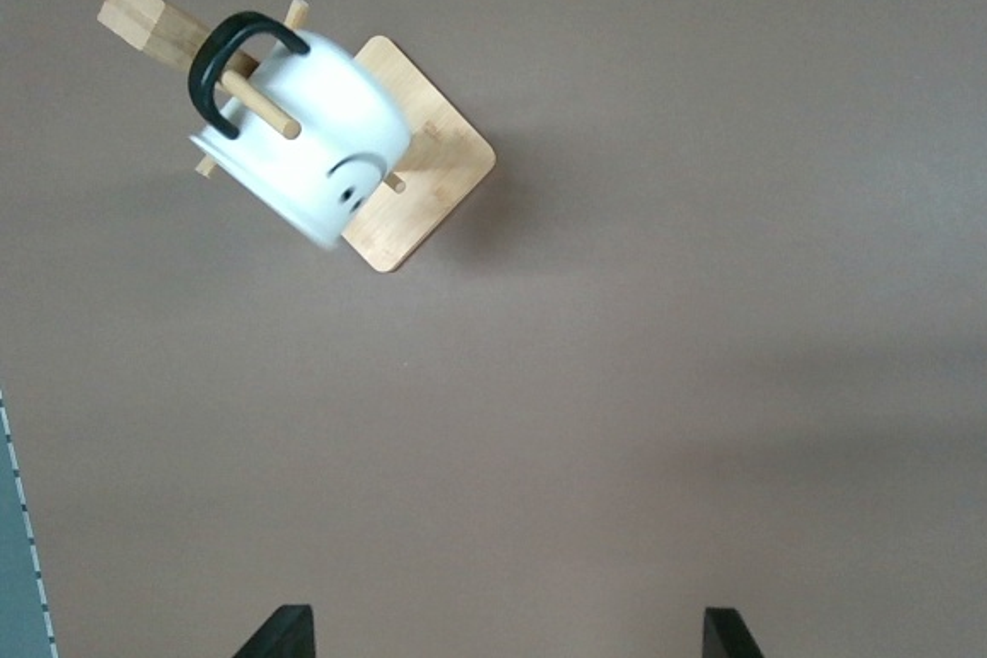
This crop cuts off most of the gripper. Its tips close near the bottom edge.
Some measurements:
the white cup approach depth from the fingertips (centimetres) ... 20
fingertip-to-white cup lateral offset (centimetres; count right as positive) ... -11
